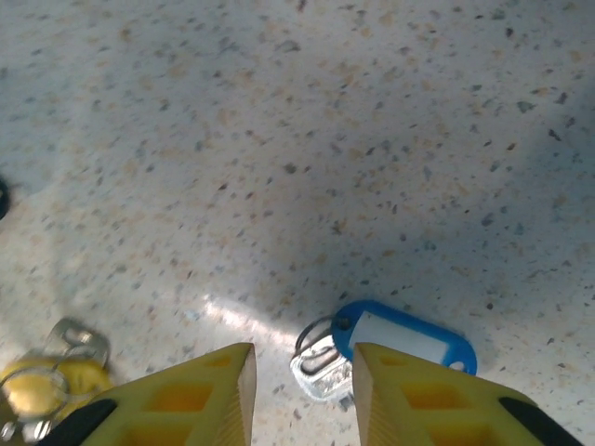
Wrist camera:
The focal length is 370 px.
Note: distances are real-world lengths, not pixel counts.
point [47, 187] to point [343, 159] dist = 104 mm
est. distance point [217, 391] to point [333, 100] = 86 mm
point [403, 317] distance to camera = 117 mm
